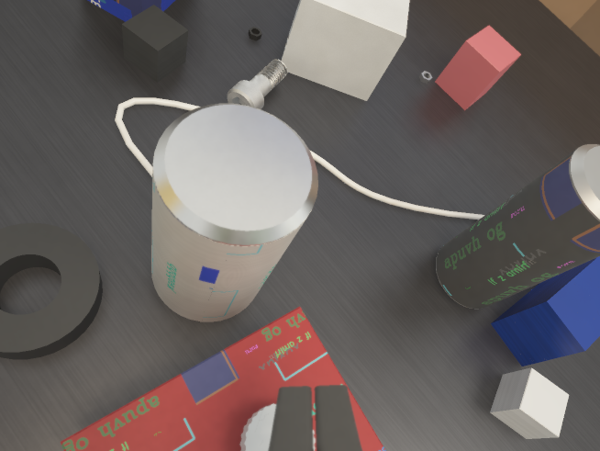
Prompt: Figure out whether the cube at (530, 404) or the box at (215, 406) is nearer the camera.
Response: The box.

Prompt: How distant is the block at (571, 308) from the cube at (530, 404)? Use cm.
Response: ~6.4 centimetres.

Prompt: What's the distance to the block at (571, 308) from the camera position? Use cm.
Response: ~28.4 centimetres.

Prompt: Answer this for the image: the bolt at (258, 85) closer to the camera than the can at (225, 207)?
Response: No.

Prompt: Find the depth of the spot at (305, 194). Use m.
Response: ~0.184 metres.

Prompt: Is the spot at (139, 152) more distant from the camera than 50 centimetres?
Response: No.

